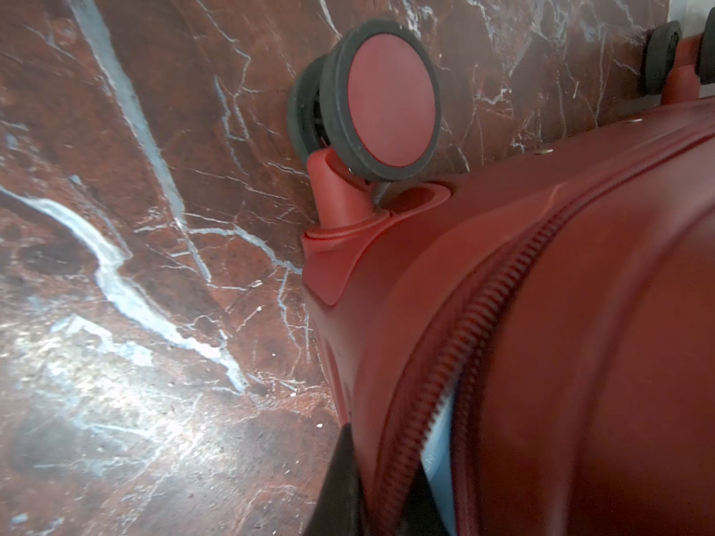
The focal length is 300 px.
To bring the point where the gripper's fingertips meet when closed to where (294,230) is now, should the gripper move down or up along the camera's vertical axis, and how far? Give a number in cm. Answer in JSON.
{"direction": "up", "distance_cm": 6.9}

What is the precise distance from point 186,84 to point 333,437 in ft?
0.648

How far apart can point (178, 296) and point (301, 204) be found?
2.74 inches

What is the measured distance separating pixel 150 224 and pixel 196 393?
3.16 inches

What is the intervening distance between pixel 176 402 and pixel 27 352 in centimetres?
5.7

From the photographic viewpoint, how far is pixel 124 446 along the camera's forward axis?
0.149 m

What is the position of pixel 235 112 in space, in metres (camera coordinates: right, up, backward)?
(-0.054, 0.065, -0.138)

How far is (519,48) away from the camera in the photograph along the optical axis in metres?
0.198

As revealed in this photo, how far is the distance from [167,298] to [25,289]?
0.044 meters

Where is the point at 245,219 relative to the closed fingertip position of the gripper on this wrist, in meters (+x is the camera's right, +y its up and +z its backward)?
(-0.061, 0.072, -0.054)

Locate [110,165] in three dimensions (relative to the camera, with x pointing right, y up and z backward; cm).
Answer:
(-9.6, 3.8, -12.4)

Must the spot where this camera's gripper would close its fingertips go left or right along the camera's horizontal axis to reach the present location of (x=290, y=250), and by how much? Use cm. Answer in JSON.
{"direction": "left", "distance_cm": 4.2}

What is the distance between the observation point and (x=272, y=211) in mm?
154

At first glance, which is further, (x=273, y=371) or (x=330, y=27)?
(x=273, y=371)

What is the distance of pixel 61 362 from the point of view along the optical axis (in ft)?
0.433

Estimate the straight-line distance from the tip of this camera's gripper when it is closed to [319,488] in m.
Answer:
0.145

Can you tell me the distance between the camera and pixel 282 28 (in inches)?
5.43

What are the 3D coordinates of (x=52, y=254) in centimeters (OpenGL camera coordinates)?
(-11.6, 0.5, -12.3)

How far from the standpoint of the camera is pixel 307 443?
0.193m

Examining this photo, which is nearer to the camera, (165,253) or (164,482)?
(165,253)

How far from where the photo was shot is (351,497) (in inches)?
2.55

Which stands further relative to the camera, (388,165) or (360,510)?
(388,165)

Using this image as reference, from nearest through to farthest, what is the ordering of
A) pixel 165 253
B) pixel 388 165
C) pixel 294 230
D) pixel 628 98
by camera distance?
pixel 388 165
pixel 165 253
pixel 294 230
pixel 628 98

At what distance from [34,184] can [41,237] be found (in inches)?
0.72

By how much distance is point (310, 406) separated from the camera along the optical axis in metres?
0.188

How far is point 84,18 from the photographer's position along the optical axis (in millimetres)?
113

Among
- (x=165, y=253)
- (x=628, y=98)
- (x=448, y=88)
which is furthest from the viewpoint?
(x=628, y=98)
